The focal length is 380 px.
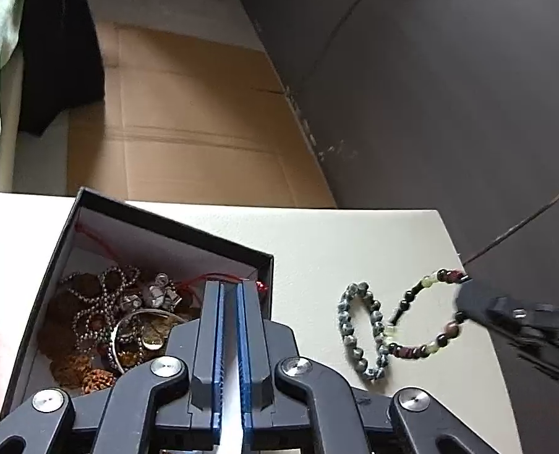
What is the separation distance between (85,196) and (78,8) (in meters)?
0.561

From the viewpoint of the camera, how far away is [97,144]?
755mm

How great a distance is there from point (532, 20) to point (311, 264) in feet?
2.307

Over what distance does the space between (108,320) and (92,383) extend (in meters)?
0.036

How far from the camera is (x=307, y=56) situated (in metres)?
1.129

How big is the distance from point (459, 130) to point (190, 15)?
102.3 cm

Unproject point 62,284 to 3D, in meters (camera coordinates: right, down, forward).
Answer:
(-0.108, 0.031, 0.169)

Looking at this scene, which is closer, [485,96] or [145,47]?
[485,96]

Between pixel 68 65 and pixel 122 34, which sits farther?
pixel 122 34

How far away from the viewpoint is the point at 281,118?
1.131 m

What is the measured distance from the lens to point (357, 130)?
982 millimetres

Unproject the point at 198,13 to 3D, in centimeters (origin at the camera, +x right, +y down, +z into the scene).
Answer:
(-28.8, -80.1, 124.2)

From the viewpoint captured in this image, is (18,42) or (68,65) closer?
(18,42)

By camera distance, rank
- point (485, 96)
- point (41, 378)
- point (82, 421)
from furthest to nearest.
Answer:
point (485, 96) → point (41, 378) → point (82, 421)

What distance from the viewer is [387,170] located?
907mm

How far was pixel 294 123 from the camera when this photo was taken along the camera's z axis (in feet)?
3.790

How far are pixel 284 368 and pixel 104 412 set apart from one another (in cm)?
4.0

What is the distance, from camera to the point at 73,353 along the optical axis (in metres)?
0.148

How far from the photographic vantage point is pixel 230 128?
99.7 centimetres

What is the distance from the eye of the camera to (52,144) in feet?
2.272

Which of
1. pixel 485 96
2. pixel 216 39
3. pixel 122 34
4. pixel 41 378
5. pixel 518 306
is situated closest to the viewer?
pixel 41 378

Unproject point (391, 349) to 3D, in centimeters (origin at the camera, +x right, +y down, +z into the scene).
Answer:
(8.4, 9.0, 26.3)

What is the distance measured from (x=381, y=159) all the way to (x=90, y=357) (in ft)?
2.857
